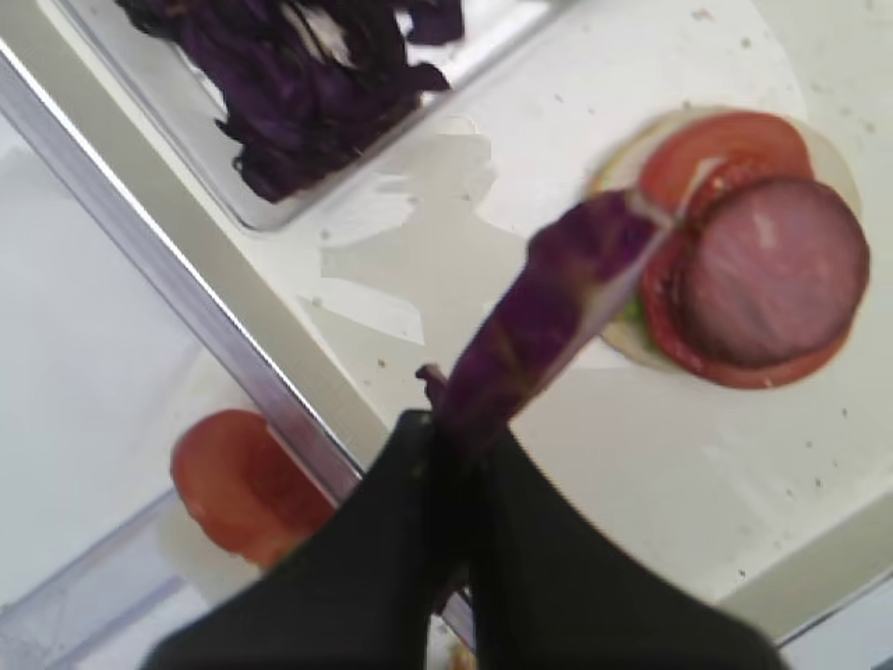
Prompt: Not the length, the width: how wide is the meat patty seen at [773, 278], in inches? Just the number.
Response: 2.0

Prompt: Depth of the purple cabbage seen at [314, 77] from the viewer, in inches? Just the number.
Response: 8.1

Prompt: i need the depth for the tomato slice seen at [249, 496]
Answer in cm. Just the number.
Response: 20.7

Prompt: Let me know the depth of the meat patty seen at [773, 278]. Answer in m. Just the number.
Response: 0.207

